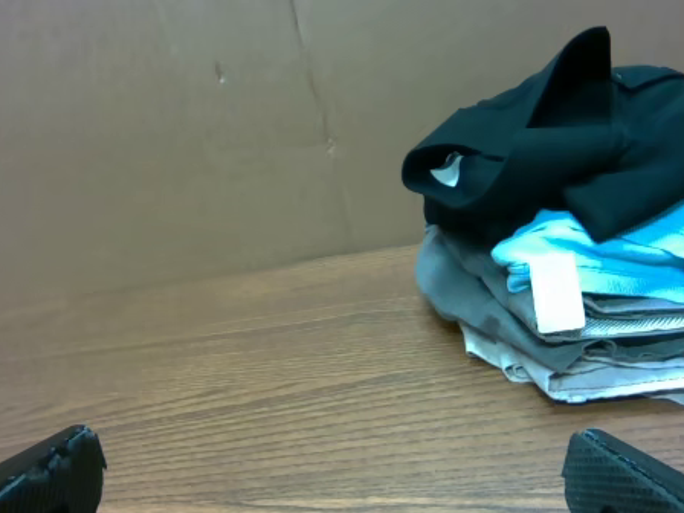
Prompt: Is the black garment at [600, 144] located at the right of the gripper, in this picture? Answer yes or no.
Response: Yes.

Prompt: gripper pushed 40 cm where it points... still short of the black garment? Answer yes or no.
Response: No.

